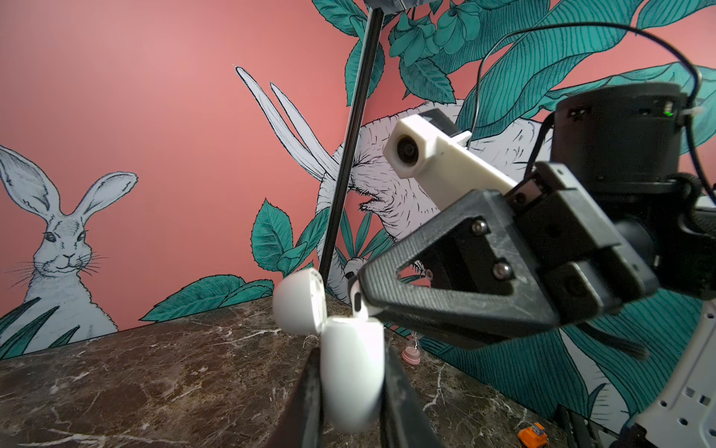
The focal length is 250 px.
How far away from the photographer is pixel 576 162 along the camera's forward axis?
0.161 m

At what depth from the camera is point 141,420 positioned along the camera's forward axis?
13.05 inches

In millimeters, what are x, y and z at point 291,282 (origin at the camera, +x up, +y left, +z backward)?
(-21, 20, -86)

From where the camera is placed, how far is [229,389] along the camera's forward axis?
1.345 feet

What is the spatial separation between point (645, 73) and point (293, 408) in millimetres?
827

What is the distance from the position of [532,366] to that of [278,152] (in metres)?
0.826

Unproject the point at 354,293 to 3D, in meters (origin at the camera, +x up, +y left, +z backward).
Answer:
(-0.032, -0.002, -0.112)

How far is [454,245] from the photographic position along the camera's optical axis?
0.474ft

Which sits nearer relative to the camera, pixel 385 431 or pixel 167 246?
pixel 385 431

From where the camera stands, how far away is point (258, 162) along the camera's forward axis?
0.681 metres

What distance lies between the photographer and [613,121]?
0.146 meters

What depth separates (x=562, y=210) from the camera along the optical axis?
0.107m

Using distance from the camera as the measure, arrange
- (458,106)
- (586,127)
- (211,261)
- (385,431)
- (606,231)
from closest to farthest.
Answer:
(385,431)
(606,231)
(586,127)
(211,261)
(458,106)

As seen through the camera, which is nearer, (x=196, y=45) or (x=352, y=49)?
(x=196, y=45)

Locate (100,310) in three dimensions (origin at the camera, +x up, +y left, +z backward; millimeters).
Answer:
(-167, 473, -476)

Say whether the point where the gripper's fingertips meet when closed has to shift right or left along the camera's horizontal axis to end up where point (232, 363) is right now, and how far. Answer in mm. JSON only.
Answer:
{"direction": "left", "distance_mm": 217}

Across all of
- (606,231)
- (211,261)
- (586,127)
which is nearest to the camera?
(606,231)

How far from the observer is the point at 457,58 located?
73.6 centimetres

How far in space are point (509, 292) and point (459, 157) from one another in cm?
8.5

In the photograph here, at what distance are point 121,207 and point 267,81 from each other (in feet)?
1.379

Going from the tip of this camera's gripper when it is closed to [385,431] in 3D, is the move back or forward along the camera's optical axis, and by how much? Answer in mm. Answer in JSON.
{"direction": "back", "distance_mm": 20}

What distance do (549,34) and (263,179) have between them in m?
0.793

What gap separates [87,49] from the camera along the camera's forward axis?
401 mm

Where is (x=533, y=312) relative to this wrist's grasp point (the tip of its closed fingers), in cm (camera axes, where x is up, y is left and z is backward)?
(1.4, -7.6, -0.9)

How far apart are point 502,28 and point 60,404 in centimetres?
110.2

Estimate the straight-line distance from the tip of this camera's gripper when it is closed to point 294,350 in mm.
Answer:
510

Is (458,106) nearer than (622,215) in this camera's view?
No
